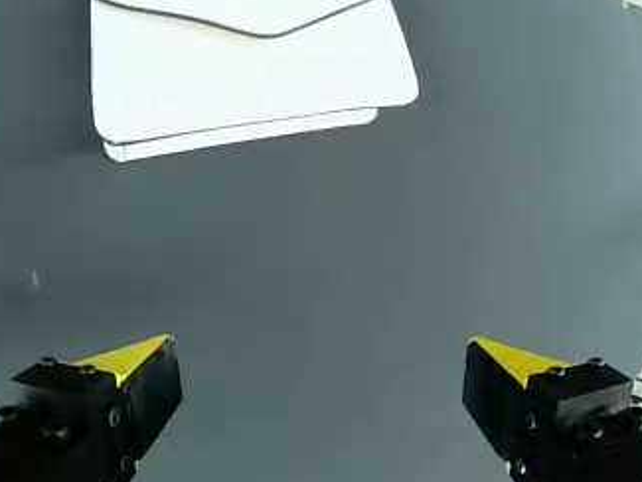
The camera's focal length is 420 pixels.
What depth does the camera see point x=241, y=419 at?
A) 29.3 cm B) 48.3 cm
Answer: A
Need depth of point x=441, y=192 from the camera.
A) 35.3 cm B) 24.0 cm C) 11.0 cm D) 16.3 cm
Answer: A
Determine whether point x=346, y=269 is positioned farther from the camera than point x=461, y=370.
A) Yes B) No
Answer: B
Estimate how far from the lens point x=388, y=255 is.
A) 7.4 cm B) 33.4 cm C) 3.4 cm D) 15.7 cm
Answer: B
